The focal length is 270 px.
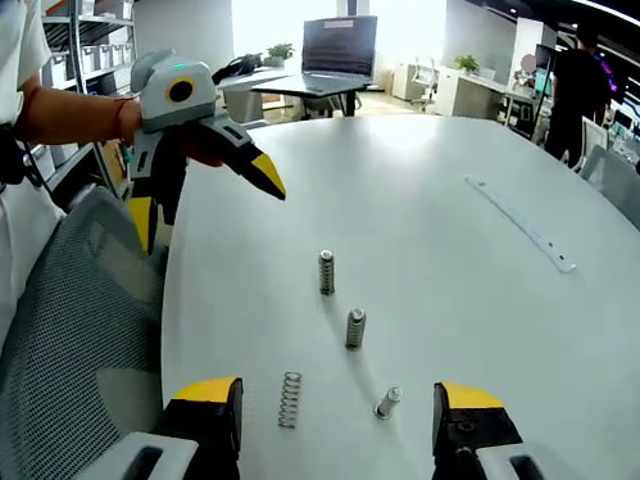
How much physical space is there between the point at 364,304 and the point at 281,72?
2.435m

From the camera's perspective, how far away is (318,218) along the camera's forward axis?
0.409 metres

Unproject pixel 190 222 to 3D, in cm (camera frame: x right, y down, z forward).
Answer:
(-21.4, -3.0, 41.4)

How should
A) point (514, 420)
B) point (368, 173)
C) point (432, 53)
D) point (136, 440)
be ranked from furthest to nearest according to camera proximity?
point (432, 53)
point (368, 173)
point (514, 420)
point (136, 440)

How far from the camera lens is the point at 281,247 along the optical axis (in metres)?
0.365

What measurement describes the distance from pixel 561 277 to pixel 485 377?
0.244 m

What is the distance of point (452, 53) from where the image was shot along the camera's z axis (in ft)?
12.093

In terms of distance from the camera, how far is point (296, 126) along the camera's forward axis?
2.418 feet

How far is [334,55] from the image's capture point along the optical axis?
0.822 m

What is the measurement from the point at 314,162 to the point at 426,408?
0.484 metres

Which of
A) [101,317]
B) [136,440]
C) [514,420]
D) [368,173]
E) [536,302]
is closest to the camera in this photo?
[136,440]

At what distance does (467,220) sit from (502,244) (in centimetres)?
7.3

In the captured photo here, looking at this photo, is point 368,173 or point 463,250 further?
point 368,173

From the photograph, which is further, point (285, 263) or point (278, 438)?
point (285, 263)

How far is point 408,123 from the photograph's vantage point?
2.514 ft

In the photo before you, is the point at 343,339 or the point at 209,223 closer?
the point at 343,339

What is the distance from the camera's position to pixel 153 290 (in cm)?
32.5

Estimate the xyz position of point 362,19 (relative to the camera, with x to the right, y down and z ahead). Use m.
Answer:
(0.128, -0.728, 0.670)

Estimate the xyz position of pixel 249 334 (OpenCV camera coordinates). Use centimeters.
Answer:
(-7.5, 9.8, 26.7)

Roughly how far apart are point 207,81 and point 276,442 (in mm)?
331

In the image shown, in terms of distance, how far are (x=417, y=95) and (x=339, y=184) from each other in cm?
445.3

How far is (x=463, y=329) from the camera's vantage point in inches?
10.22

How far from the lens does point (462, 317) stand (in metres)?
0.271
